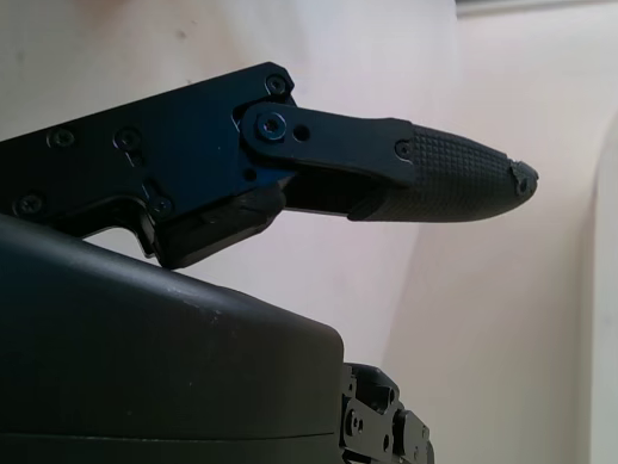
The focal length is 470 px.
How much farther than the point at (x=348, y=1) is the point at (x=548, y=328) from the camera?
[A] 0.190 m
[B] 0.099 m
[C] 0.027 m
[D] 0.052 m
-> [A] 0.190 m
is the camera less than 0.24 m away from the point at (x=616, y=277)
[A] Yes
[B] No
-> [B] No
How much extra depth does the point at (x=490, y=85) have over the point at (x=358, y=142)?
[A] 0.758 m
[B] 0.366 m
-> [A] 0.758 m
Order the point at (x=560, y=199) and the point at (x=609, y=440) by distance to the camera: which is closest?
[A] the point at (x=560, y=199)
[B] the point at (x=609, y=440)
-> [B] the point at (x=609, y=440)
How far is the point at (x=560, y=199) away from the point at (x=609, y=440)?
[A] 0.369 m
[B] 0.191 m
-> [A] 0.369 m
